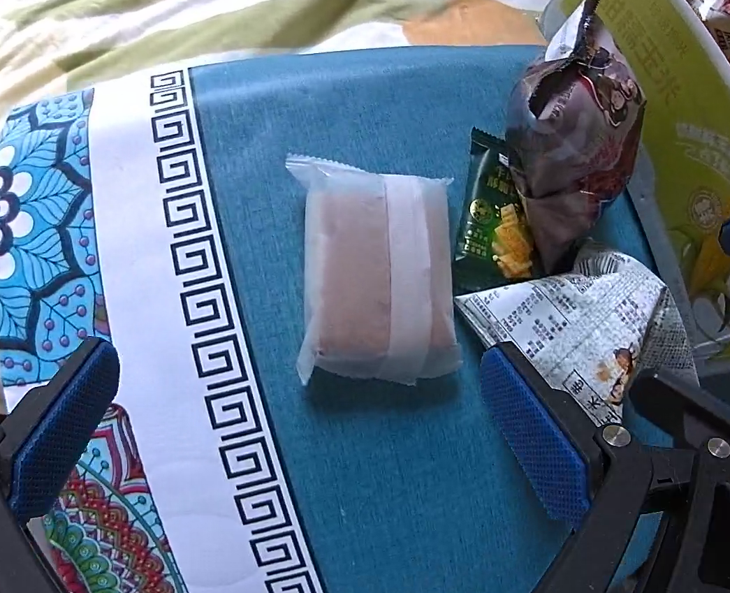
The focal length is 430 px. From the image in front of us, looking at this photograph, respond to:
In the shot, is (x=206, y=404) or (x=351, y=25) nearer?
(x=206, y=404)

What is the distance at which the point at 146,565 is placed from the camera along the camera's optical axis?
16.4cm

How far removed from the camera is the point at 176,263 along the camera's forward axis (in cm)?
19.6

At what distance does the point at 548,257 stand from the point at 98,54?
0.520m

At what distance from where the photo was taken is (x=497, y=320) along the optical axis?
20.2 centimetres

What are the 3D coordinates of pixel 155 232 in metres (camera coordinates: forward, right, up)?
(0.196, -0.105, 0.030)

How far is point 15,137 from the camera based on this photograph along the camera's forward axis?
180mm

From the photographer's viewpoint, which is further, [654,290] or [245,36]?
[245,36]

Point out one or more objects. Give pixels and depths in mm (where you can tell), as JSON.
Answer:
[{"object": "puffy dark purple bag", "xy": [578, 128], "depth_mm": 157}, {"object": "yellow-green box", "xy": [701, 128]}, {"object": "flowered quilt", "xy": [57, 24], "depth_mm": 366}, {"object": "clear-wrapped pale cake", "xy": [375, 278]}, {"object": "newspaper-print bag", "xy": [573, 323], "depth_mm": 178}, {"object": "small dark green packet", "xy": [496, 211], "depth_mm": 234}]

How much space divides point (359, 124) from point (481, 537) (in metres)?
0.247

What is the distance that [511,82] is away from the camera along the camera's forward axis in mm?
271

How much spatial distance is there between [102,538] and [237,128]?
23.5cm

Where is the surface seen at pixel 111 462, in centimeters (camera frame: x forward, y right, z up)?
(17.1, -11.7, -8.6)

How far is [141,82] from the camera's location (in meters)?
0.218

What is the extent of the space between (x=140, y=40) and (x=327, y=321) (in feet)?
1.483

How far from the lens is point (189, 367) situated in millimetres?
189

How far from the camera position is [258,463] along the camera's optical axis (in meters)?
0.189

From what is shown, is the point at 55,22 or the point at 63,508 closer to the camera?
the point at 63,508
